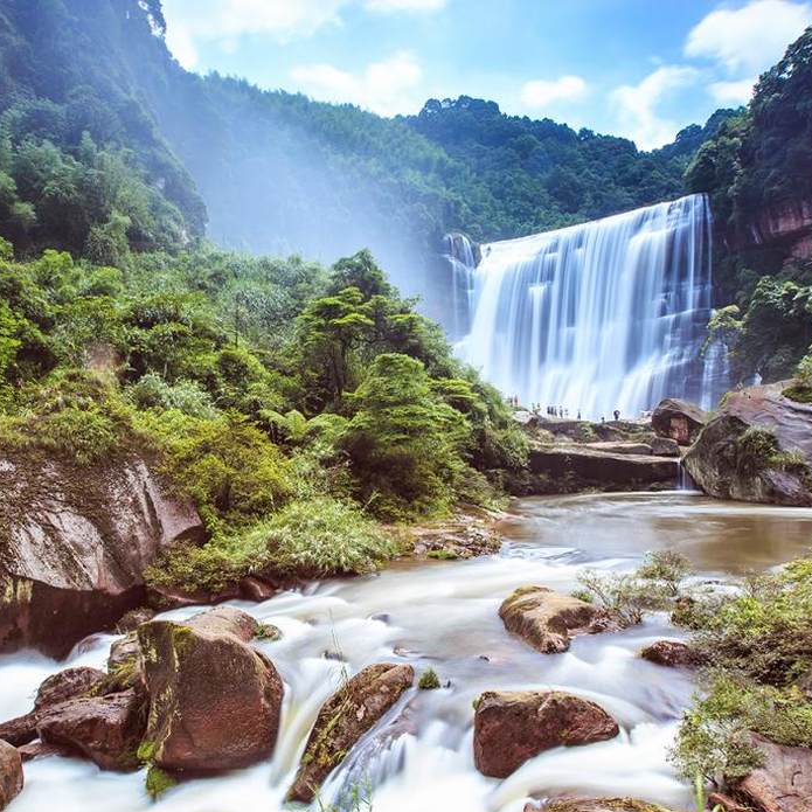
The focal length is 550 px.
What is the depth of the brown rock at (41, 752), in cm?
418.0
